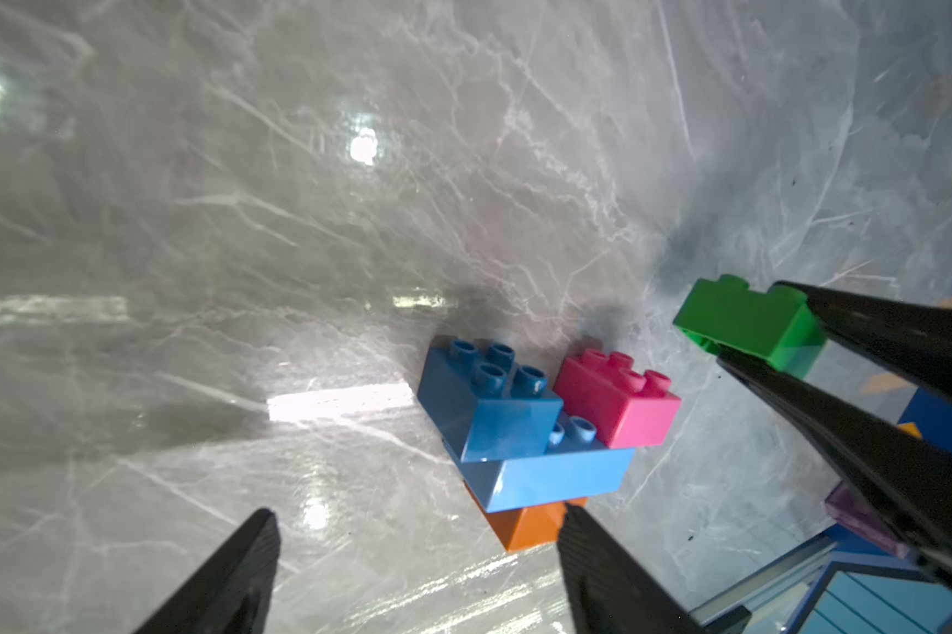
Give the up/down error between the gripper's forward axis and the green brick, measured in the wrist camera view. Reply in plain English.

In the end effector's frame, the green brick's up/down displacement from the approach line is 3.3 centimetres up.

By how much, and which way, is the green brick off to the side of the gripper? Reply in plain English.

The side offset from the fingertips to the green brick works out to 11.2 centimetres to the right.

